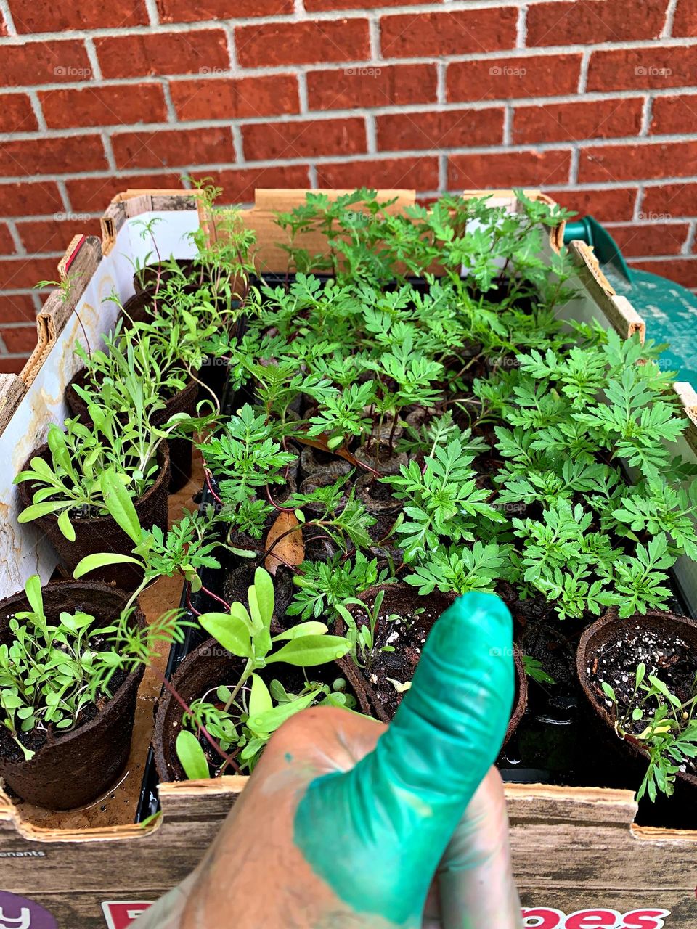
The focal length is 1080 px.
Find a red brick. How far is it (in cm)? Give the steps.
Location: (448, 33)
Edges: (380, 38), (517, 27)
Span in the image = sqrt((517 - 380)^2 + (38 - 27)^2) = 137 px
Actual span ≈ 19.5 cm
Distance = focal length * actual span / span in the image = 1080 * 19.5 / 137 = 153.7 cm
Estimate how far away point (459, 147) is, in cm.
166.4
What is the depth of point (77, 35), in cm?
155.1
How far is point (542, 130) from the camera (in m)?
1.640
